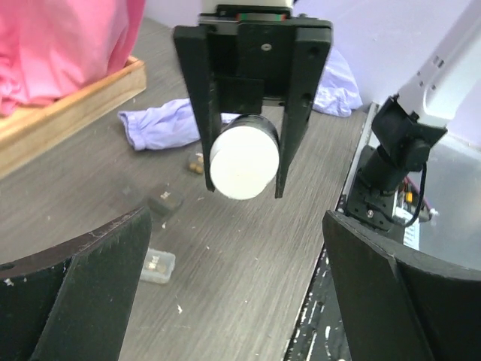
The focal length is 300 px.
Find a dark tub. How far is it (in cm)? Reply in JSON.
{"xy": [165, 201], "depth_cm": 36.3}
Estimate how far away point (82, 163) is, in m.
0.41
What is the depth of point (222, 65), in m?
0.22
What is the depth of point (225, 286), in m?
0.33
